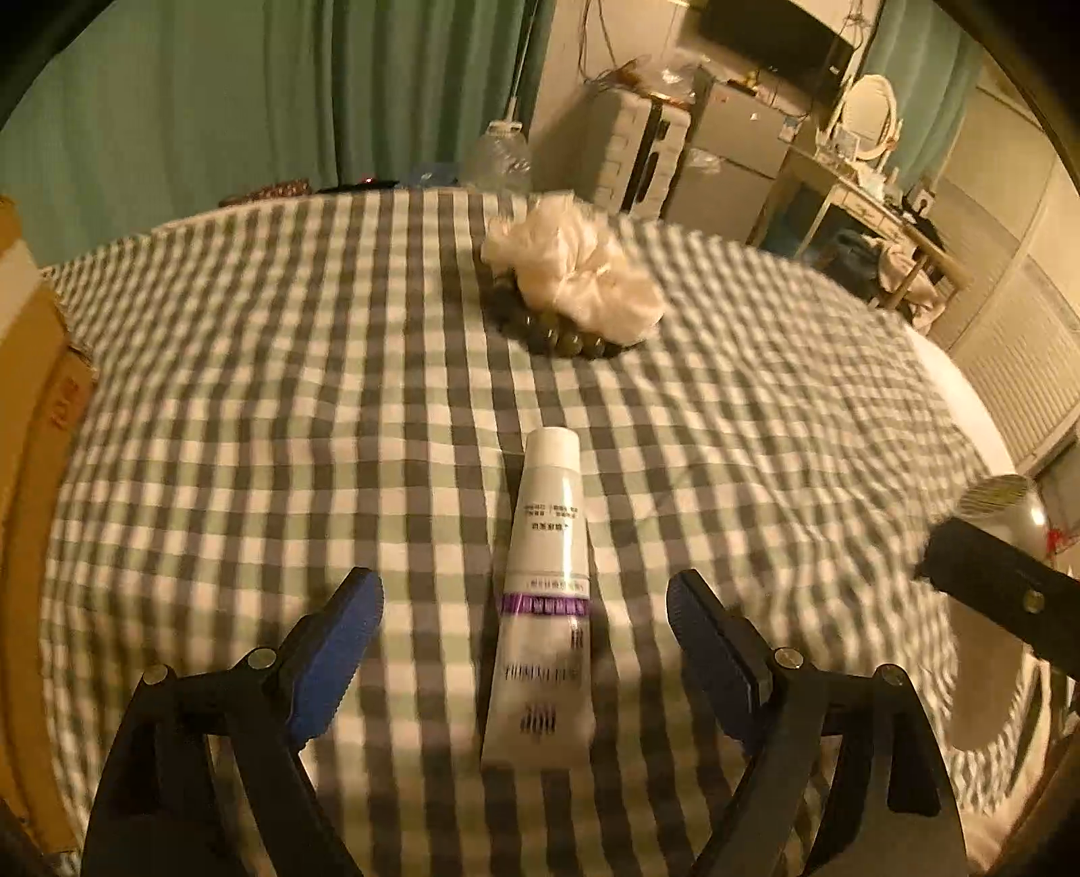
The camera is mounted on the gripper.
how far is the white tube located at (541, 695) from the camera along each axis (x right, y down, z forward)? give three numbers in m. [0.004, 0.068, 0.106]
